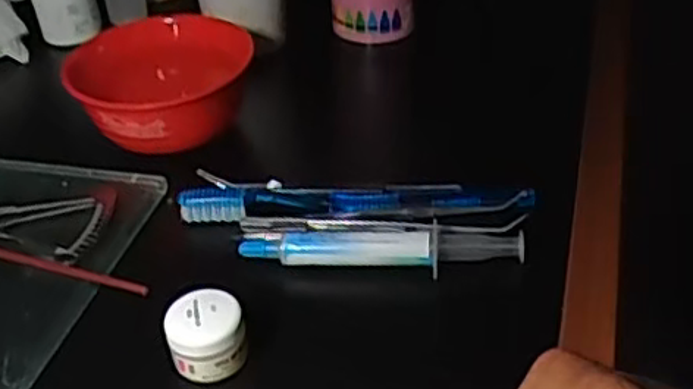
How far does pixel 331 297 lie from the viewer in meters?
0.423

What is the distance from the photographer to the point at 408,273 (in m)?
0.413

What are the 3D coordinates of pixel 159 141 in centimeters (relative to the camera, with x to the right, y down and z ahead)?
(-10.6, -3.0, 48.1)

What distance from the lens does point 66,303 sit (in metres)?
0.402

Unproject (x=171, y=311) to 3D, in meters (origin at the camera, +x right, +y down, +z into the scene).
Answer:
(-0.075, 0.050, 0.366)

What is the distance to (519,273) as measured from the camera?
40.8 centimetres

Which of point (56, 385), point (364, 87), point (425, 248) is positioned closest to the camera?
point (56, 385)

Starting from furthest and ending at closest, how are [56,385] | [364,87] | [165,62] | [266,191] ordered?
[364,87] > [165,62] > [266,191] > [56,385]

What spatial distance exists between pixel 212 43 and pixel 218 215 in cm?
14.2

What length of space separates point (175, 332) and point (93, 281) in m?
0.071

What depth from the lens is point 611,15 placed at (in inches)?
37.48

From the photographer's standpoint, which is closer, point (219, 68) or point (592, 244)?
point (592, 244)

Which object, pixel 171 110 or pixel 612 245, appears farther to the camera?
pixel 171 110

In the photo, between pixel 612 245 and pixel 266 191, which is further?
pixel 266 191

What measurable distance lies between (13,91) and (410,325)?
1.217 ft

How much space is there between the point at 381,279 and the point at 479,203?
0.235 feet

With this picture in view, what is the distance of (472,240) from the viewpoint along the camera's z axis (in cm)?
41.5

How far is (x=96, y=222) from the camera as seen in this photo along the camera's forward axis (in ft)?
1.459

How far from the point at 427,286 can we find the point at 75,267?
170 mm

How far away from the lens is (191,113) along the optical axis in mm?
465

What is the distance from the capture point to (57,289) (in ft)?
1.337

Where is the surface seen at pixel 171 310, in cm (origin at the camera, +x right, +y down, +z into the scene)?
(-7.5, 5.0, 36.5)

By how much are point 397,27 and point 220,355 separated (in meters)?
0.324
